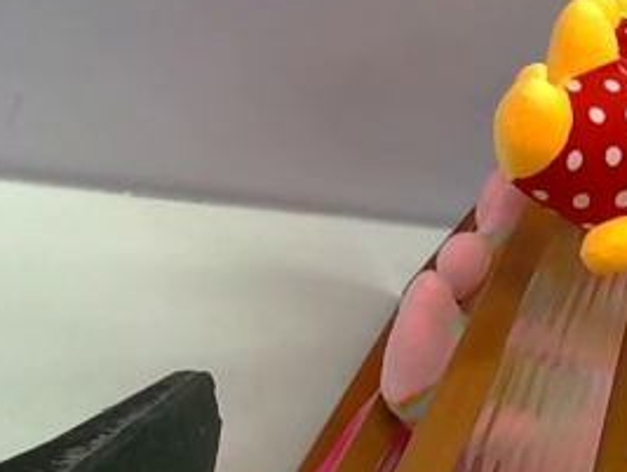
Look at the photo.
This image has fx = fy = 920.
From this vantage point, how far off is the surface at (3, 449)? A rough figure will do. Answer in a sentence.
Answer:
I'd estimate 599 millimetres.
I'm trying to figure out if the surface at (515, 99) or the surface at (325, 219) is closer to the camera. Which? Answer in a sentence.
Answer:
I'd say the surface at (515, 99).
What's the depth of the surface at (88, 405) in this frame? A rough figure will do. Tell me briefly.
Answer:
Approximately 647 millimetres.
